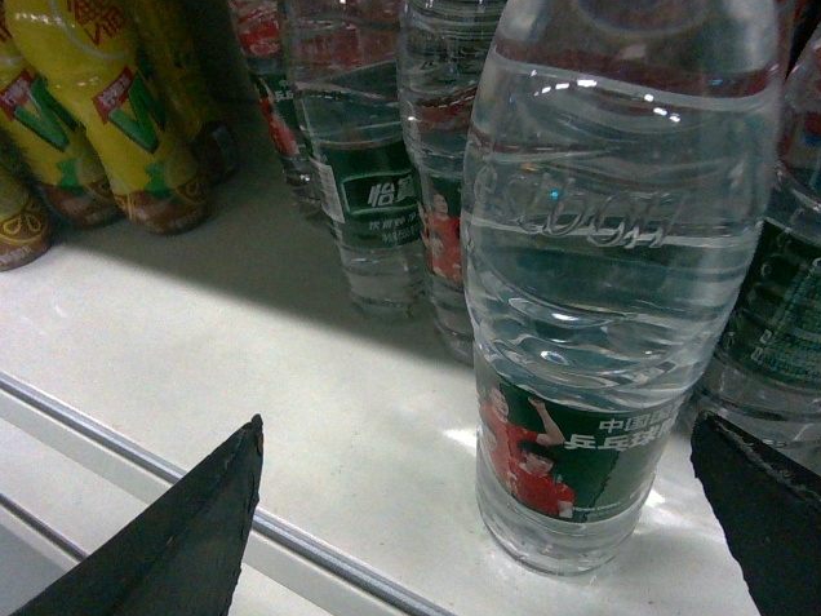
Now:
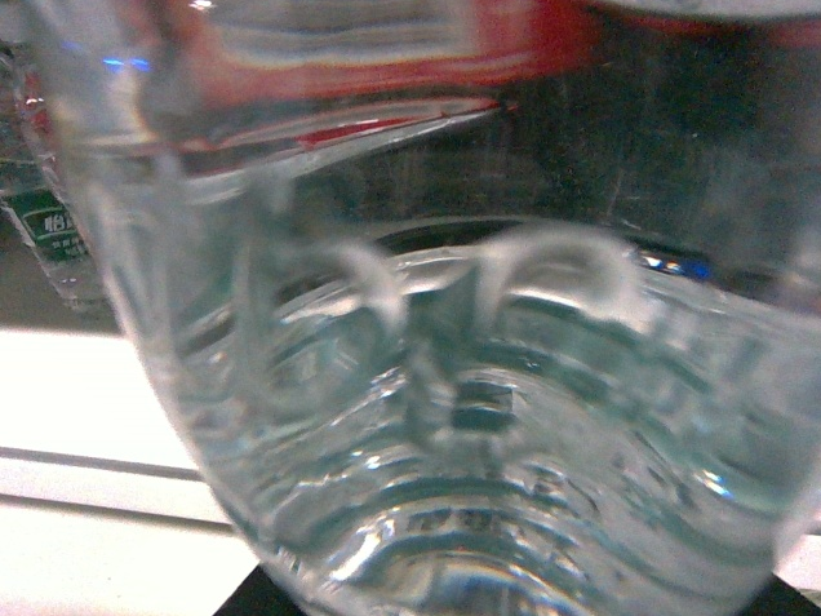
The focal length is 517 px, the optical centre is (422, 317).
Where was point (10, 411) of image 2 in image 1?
[288, 455]
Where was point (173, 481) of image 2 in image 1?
out of view
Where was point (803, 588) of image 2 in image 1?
out of view
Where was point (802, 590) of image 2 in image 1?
out of view
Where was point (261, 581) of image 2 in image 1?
on the gripper
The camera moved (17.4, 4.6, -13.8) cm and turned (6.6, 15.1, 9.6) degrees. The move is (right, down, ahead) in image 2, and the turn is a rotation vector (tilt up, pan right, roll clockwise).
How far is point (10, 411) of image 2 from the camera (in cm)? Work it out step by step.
In image 1: (288, 455)
Lens distortion: small
Without the rotation = (288, 455) rotated by (-6.6, -15.1, -9.6) degrees = (154, 577)
Shift in y = 577 − 411 = 166 px
Pixels from centre = 577 − 317 = 260 px
Depth = (focal length × move down − pixels from centre × move ahead) ÷ shift = (517 × 4.6 − 260 × (-13.8)) ÷ 166 = (2378.2 − (-3588)) ÷ 166 = 5966.2 ÷ 166 = 35.9 cm
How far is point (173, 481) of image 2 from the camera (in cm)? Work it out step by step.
In image 1: out of view, so can't triangulate
Depth by eye ≈ 31.0 cm
